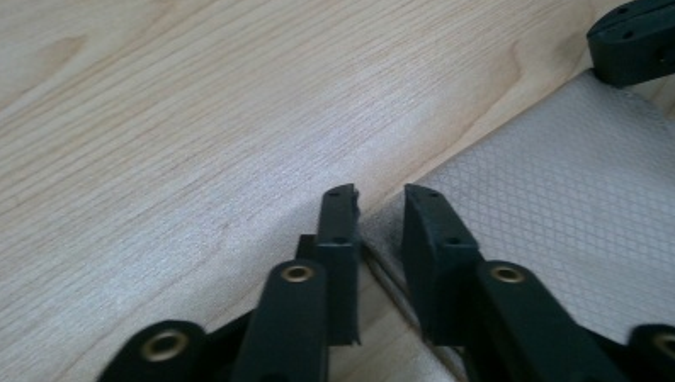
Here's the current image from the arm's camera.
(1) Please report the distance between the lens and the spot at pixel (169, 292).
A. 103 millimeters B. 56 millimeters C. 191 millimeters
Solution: A.
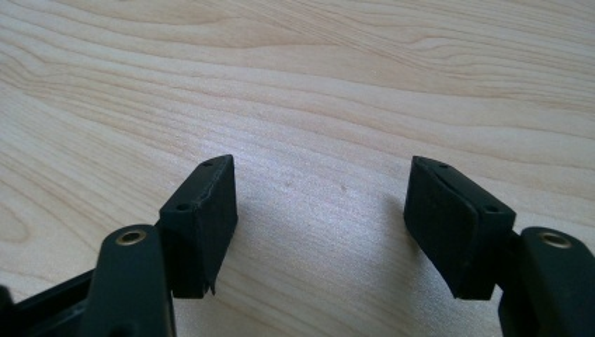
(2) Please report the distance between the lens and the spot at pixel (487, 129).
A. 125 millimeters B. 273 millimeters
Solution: A.
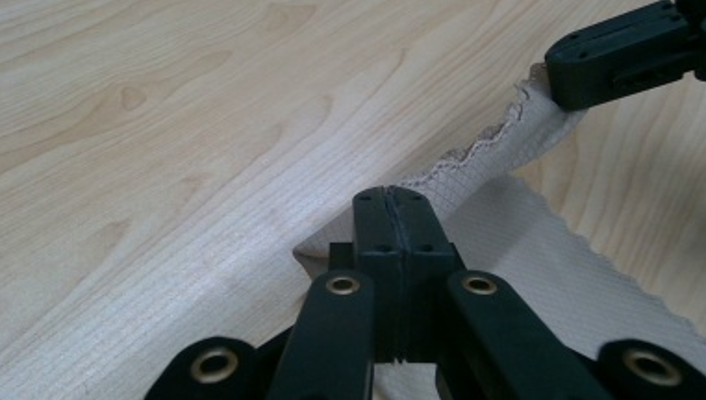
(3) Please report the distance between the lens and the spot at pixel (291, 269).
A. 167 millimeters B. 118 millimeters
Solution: A.
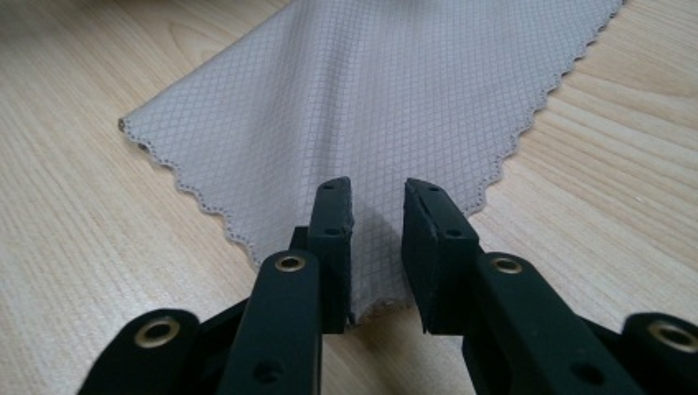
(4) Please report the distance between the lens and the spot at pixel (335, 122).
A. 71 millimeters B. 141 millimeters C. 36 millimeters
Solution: B.
